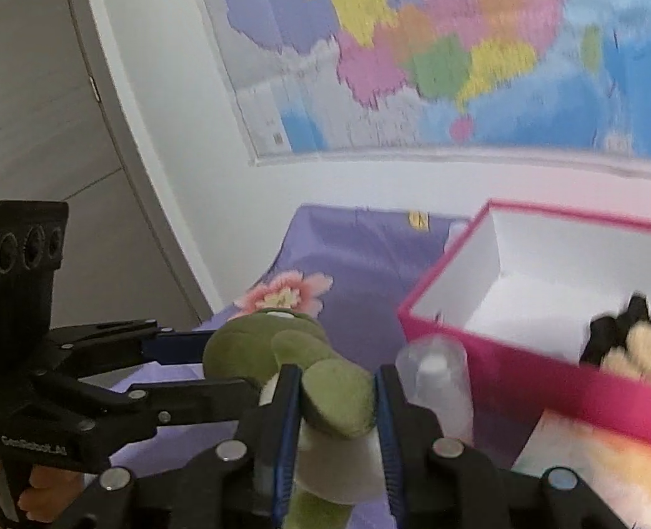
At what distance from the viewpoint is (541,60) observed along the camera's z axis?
0.295 meters

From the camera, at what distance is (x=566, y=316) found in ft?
1.070

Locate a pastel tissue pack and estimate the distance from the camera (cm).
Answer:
(608, 482), 14.6 cm

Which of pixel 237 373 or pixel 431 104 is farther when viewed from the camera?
pixel 431 104

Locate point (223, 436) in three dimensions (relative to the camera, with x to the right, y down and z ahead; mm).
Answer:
(-105, 174, 353)

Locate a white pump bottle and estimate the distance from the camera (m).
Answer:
[440, 395], 0.208 m

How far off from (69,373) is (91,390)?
0.058m

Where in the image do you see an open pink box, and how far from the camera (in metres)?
(590, 388), 0.186 metres

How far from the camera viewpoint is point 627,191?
0.961 feet

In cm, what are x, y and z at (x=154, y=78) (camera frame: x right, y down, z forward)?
(-53.4, -58.3, 101.2)

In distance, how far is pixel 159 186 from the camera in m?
1.401

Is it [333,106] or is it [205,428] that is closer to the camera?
[205,428]

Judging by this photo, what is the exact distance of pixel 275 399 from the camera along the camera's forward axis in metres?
0.100

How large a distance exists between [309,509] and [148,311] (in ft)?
4.934

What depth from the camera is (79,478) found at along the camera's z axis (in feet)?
0.528

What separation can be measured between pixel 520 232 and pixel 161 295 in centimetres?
143.7

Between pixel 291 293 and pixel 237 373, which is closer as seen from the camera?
pixel 237 373

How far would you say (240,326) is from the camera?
18.0cm

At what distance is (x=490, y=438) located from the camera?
0.863 feet

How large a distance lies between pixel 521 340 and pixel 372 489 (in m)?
0.279
